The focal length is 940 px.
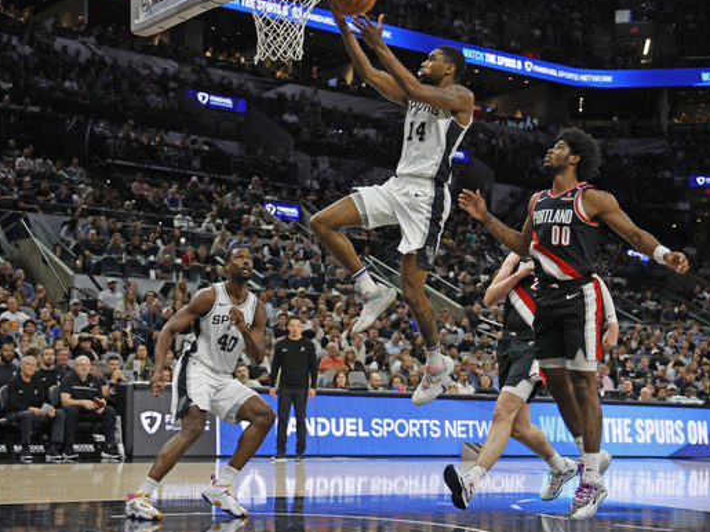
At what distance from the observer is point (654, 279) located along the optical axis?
1098 inches

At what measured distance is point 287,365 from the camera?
12.6 metres

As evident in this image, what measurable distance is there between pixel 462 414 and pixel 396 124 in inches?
716

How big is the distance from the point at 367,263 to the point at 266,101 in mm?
10757

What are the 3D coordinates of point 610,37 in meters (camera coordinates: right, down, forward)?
(10.29, -9.21, 37.50)

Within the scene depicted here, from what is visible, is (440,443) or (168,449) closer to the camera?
(168,449)

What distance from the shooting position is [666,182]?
110ft

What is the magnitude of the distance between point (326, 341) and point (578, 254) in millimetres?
9737

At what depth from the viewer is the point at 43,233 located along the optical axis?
1745 cm

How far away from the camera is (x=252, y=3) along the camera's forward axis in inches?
332

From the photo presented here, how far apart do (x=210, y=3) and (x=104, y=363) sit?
7882 millimetres

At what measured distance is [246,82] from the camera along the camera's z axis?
29460 mm

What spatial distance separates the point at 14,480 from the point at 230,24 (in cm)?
2338

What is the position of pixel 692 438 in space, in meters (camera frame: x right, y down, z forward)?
(5.69, 2.92, 15.69)

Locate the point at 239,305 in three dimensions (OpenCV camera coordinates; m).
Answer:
(-0.88, 0.30, 7.21)

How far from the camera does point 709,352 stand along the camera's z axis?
21.2m

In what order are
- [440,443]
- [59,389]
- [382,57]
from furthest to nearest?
[440,443] > [59,389] > [382,57]

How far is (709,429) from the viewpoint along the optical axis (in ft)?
51.8

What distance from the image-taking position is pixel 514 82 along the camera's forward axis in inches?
1432

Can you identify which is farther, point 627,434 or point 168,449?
point 627,434

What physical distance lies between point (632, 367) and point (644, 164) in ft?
58.4

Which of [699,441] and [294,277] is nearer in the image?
[699,441]

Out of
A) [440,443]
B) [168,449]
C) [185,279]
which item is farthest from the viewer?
[185,279]
